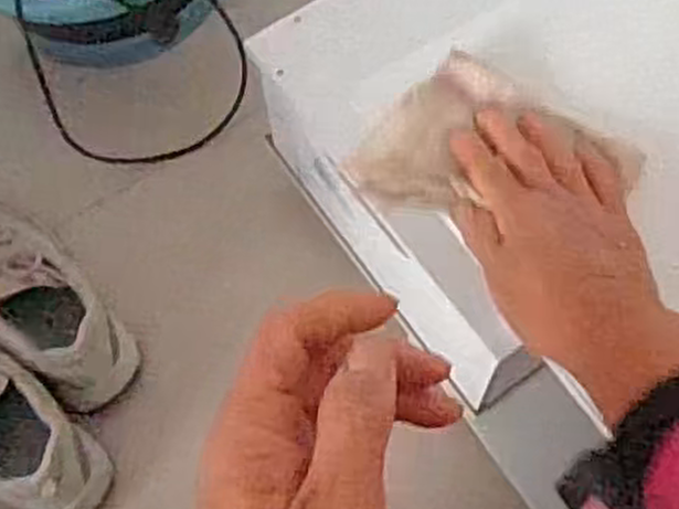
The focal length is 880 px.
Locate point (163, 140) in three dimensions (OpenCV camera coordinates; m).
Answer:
(-0.190, -0.125, 0.932)

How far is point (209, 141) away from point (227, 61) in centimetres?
9.2

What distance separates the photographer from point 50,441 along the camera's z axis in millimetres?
752

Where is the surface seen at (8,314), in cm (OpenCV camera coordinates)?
(-30.2, 5.1, 80.3)

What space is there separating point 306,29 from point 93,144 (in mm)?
285

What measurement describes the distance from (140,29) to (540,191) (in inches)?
21.03

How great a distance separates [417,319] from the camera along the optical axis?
0.787m

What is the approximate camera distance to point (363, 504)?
10.17 inches

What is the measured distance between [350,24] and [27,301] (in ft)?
1.274

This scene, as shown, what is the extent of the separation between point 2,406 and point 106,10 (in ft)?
1.244

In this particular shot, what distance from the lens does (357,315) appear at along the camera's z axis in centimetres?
29.3

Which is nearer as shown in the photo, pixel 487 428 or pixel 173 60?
pixel 487 428

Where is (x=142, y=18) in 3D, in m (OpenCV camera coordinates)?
(-0.201, -0.242, 0.866)

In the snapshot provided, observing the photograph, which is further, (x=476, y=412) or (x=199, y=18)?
(x=199, y=18)

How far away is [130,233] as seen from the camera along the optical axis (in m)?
0.949

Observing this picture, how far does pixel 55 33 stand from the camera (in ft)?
2.677

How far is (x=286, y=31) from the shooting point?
730 millimetres

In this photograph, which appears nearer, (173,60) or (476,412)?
(476,412)

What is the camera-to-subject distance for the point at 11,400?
767 mm

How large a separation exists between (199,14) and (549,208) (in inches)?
21.48

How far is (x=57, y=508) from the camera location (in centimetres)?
76.6
